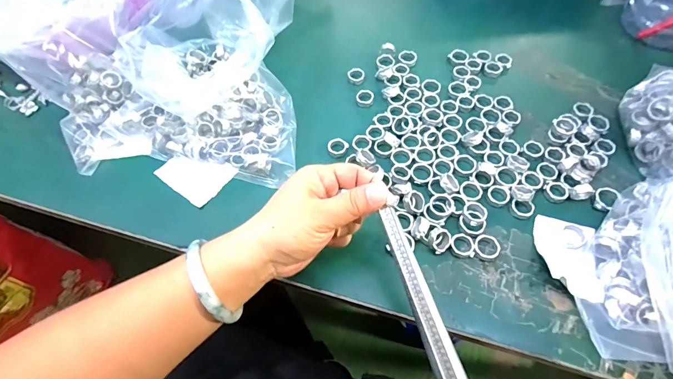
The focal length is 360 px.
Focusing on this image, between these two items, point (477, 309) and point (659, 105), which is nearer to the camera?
point (477, 309)

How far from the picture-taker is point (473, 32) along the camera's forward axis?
486 mm

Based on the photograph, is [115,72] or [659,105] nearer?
[659,105]

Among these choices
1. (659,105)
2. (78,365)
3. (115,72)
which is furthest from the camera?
(115,72)

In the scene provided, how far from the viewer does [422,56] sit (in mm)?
465

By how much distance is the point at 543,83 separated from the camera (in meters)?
0.430

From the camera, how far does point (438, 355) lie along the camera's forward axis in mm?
257

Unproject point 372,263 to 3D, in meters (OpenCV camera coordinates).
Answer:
(0.034, 0.070, 0.343)

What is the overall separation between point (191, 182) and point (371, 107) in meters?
0.215

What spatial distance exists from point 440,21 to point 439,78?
12.1 cm

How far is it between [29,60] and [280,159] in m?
0.246

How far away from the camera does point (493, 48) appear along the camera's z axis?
18.43 inches

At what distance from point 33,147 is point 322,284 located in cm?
36.1

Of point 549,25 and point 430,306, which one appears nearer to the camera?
point 430,306

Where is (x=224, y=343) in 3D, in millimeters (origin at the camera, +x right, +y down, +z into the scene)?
(-127, 175, 418)

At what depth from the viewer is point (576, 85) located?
1.392 ft

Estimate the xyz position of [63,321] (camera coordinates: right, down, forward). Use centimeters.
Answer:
(-19.0, 9.2, 25.7)

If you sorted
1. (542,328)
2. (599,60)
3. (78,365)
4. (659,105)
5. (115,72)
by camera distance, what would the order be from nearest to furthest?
(78,365)
(542,328)
(659,105)
(115,72)
(599,60)

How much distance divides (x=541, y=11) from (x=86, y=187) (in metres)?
0.619

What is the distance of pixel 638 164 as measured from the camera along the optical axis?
36.5 centimetres

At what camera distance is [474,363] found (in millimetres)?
945

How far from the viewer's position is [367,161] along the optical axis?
36.8 cm

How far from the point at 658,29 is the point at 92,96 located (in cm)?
67.9
